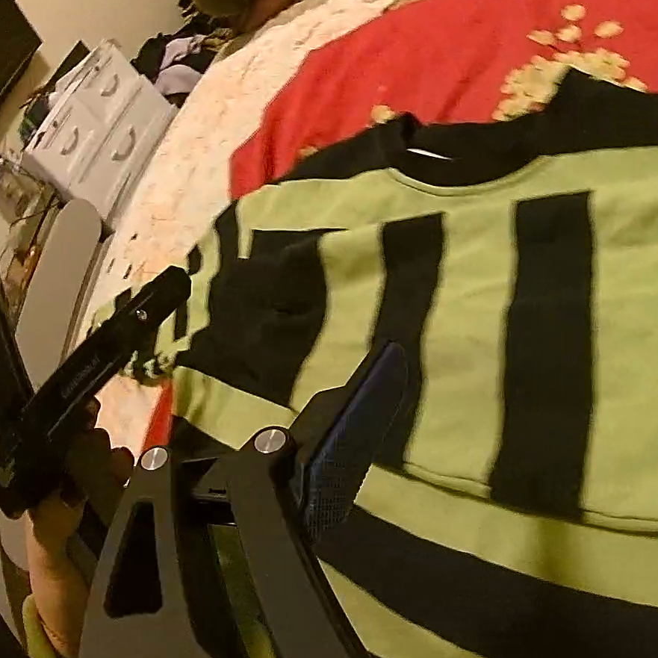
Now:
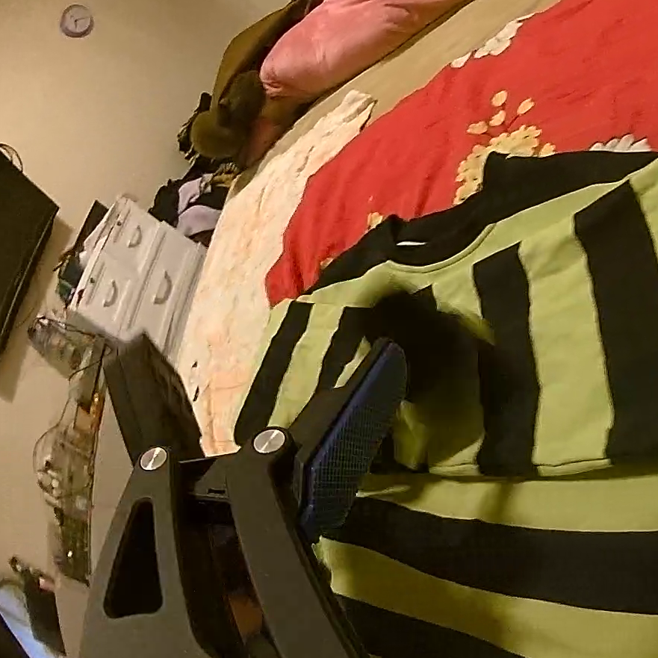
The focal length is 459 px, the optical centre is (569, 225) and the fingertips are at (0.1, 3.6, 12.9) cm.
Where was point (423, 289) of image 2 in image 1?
[432, 215]
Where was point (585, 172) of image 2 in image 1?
out of view
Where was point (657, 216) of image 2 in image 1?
out of view
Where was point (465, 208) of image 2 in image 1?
[516, 127]
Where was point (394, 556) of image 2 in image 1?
[343, 569]
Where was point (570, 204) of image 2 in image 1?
out of view
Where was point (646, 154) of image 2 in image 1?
out of view
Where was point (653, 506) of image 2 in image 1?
out of view
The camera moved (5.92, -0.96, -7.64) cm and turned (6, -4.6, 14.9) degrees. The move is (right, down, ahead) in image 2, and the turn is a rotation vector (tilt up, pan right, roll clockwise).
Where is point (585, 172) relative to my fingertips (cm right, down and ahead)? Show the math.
Match in image 1: out of view, so can't triangulate
Estimated depth ≈ 30.5 cm
Right of the camera = (x - centre x) * depth / focal length = (585 - 569) * 30.5 / 459 = 1.1 cm
Down from the camera = (y - centre y) * depth / focal length = (172 - 225) * 30.5 / 459 = -3.5 cm
Offset = (right, down, depth) - fingertips = (1.1, -3.5, 30.5) - (0.1, 3.6, 12.9) = (1.0, -7.1, 17.6) cm
Would the fingertips close on that exact spot? no
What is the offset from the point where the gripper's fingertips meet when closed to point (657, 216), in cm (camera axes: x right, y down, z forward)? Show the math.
Match in image 1: out of view, so can't triangulate
Estimated depth ≈ 25.1 cm
Right of the camera = (x - centre x) * depth / focal length = (657 - 569) * 25.1 / 459 = 4.8 cm
Down from the camera = (y - centre y) * depth / focal length = (216 - 225) * 25.1 / 459 = -0.5 cm
Offset = (right, down, depth) - fingertips = (4.8, -0.5, 25.1) - (0.1, 3.6, 12.9) = (4.7, -4.1, 12.2) cm
Would the fingertips close on that exact spot? no
